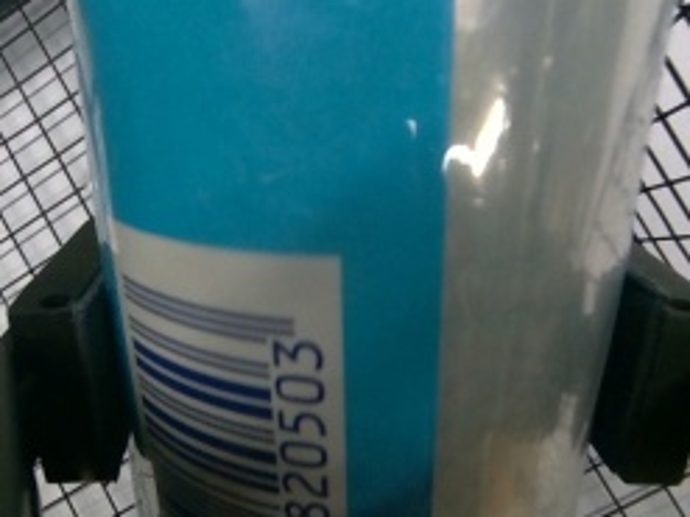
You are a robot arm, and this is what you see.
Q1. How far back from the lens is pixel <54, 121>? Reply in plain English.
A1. Measured from the camera, pixel <54, 121> is 0.186m away.

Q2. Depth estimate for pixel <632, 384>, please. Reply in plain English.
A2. Pixel <632, 384> has a depth from the camera of 0.082m.

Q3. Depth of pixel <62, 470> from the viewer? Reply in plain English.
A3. Pixel <62, 470> lies at roughly 0.081m from the camera.

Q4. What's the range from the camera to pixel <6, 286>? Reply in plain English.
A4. The depth of pixel <6, 286> is 0.189m.

